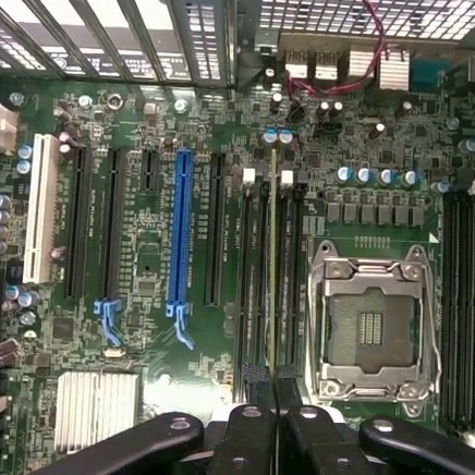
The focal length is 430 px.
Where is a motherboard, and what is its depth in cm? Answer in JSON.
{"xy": [189, 235], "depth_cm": 25.7}
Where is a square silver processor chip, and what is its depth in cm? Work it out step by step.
Location: (96, 403)
Endpoints: (56, 411), (136, 414)
Apparent size = √((136 − 56)² + (414 − 411)²) = 80 px
Actual size ≈ 4.5 cm
Distance = focal length × actual size / apparent size = 430 × 4.5 / 80 = 24.2 cm
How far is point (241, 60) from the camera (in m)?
0.26
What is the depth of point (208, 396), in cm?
25.1
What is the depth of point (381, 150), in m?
0.27
